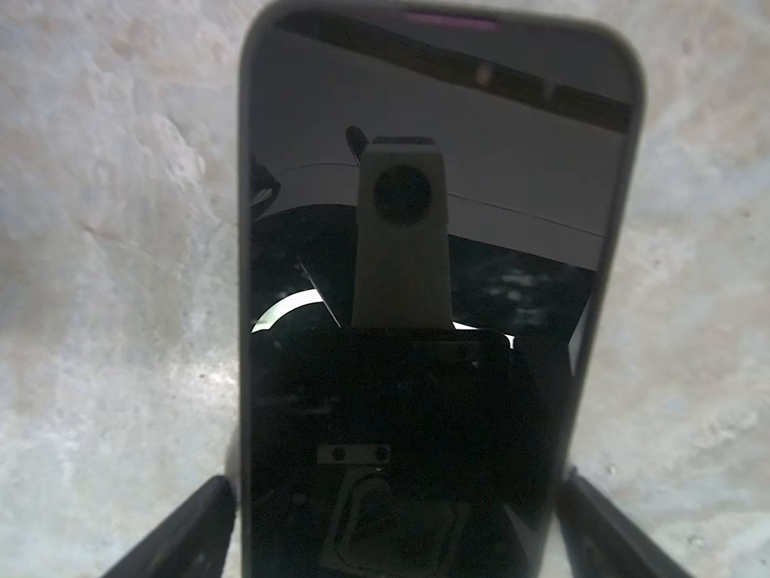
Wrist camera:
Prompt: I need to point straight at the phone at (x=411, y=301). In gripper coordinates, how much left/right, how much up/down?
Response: 0.004 metres right, 0.048 metres up

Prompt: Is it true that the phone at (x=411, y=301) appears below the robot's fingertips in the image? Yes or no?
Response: No

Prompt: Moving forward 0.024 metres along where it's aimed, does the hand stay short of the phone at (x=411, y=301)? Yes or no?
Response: No

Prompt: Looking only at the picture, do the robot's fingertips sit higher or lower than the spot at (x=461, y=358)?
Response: Lower

